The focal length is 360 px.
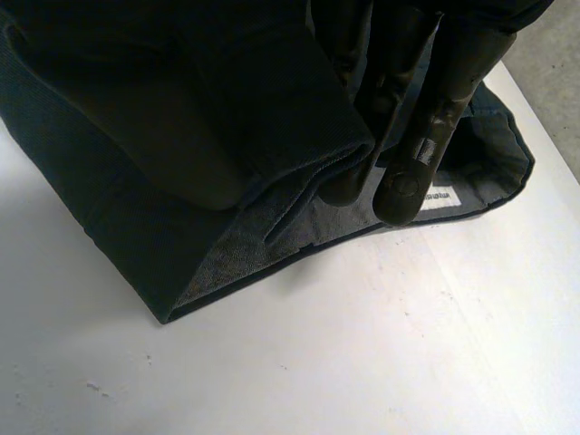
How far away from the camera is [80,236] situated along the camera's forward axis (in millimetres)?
119

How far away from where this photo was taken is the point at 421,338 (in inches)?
7.64

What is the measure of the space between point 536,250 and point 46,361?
40.6 centimetres

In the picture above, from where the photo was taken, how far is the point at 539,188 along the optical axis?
18.03 inches

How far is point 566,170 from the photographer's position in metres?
0.589

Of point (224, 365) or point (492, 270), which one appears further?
point (492, 270)

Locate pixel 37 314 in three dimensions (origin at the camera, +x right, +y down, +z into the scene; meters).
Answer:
(-0.073, 0.029, 0.104)

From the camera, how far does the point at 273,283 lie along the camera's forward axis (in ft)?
0.502

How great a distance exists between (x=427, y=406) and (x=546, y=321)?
7.60 inches

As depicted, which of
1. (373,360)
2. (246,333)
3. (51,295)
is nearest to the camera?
(51,295)

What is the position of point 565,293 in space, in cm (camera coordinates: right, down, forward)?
(27.8, 7.9, 35.3)

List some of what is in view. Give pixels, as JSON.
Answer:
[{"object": "white label", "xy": [437, 195]}]

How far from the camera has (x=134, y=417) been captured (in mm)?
107

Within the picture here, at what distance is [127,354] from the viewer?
11.2 centimetres

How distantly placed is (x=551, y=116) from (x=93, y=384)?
0.755 metres

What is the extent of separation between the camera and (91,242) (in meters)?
0.122

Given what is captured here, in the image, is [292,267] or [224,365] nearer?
[224,365]

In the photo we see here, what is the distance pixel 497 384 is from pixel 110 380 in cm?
22.2
